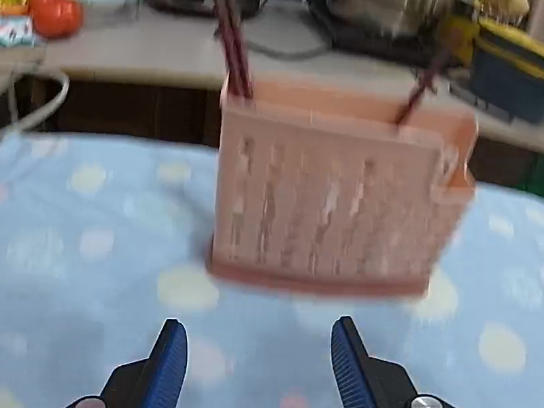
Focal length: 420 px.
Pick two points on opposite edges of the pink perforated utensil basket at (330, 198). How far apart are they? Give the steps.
Actual size ≈ 15.2 cm
Edge pixels: (336, 294), (352, 92)
Size in the image = sqrt((352 - 336)^2 + (294 - 92)^2) = 203 px
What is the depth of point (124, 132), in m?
0.726
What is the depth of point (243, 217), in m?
0.281
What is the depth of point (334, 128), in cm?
22.8
